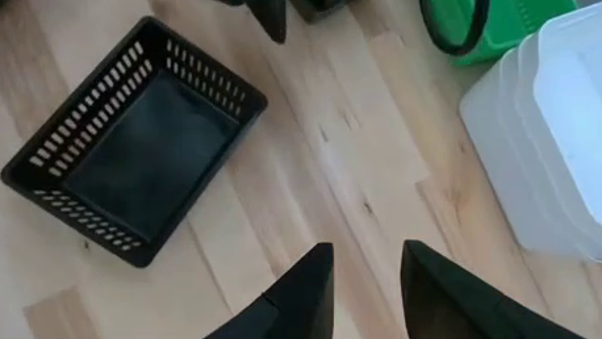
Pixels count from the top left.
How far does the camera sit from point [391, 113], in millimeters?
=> 428 millimeters, roughly.
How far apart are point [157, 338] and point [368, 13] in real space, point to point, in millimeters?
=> Estimated: 369 millimeters.
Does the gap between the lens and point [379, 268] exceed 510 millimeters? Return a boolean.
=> False
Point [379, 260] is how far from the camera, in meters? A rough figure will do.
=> About 0.39 meters from the camera.
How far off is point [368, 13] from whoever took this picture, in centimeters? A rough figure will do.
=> Close to 45 centimeters.
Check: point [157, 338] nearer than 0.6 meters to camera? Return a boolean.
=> True
